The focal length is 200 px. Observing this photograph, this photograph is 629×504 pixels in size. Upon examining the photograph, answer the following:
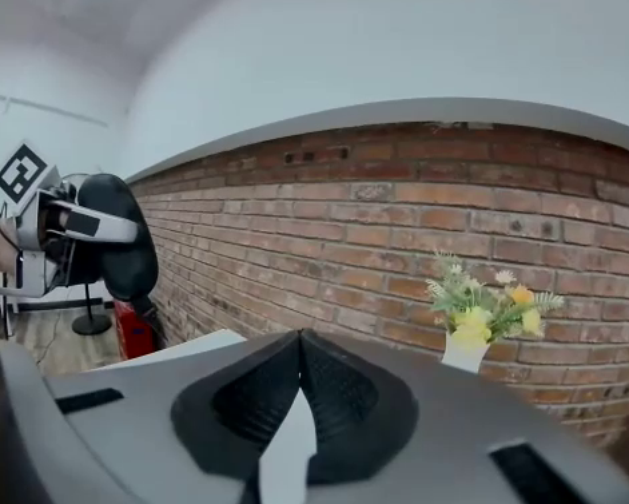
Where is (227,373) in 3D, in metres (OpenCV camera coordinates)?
(-0.032, 0.046, 0.067)

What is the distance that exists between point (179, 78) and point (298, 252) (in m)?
1.294

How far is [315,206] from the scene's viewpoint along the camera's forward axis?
585mm

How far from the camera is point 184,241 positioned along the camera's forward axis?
93.8 centimetres

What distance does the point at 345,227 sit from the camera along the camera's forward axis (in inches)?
21.48

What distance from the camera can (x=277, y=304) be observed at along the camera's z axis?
2.161ft

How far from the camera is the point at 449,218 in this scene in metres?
0.425

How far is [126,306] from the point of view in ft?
3.222

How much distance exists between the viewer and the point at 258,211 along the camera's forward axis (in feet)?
2.266

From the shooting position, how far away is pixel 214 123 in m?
0.604

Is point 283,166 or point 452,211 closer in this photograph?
point 452,211

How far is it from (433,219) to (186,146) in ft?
3.137

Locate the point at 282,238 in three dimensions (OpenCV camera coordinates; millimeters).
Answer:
(-103, -42, 643)

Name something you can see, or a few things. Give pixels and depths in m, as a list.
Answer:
- vase [464,352]: 0.280 m

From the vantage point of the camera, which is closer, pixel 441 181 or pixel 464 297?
pixel 464 297

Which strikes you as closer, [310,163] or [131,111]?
[310,163]

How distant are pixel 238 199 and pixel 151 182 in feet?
3.624

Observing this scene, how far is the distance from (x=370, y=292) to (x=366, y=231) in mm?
157
